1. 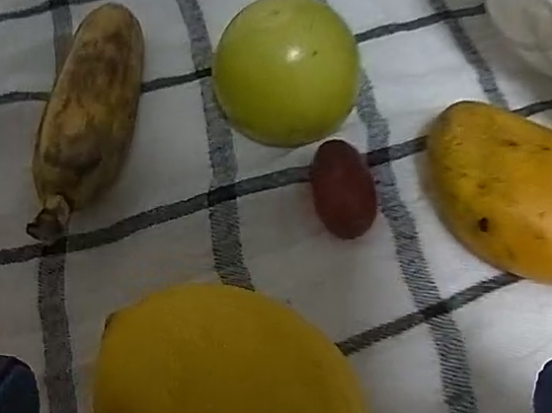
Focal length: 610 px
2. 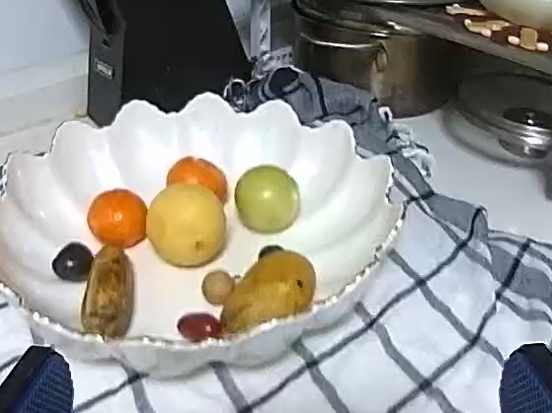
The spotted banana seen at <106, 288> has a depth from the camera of 361 millimeters.
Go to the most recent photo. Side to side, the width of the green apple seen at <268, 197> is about 48 millimeters.
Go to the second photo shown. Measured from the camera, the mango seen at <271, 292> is 340 millimeters away.
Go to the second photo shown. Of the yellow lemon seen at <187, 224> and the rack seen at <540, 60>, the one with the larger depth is the rack.
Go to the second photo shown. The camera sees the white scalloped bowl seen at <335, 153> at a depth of 471 millimeters.
